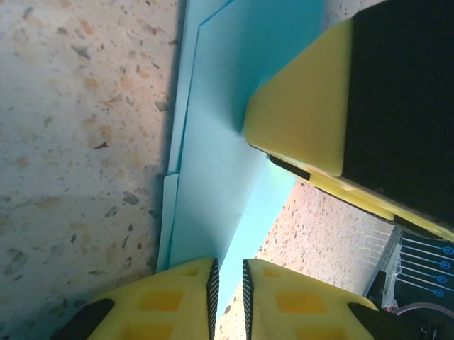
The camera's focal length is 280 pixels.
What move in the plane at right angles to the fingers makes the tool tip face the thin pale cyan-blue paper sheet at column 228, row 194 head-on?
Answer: 1 mm left, 17 mm up
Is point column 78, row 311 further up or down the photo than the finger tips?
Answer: down
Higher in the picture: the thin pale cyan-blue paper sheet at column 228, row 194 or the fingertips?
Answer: the thin pale cyan-blue paper sheet at column 228, row 194
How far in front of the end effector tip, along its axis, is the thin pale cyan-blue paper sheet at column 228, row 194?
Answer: approximately 22 mm
